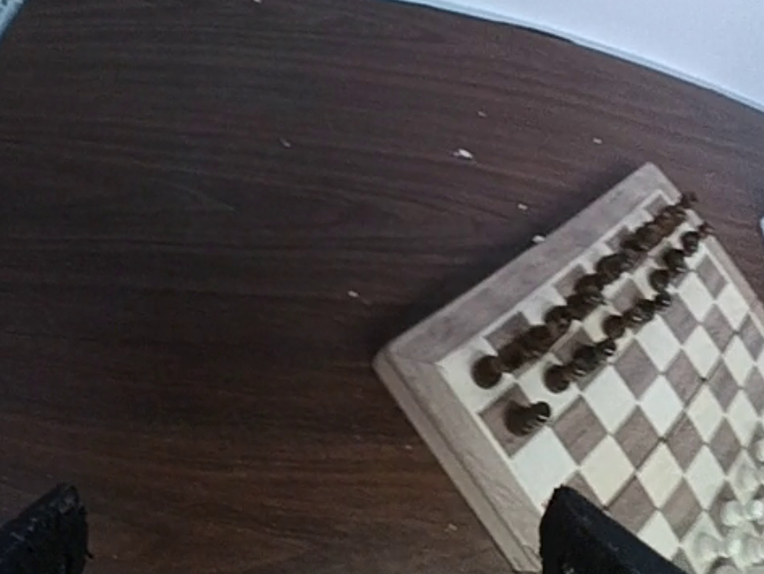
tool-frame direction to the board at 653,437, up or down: down
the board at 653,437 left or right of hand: right
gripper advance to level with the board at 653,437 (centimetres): 13
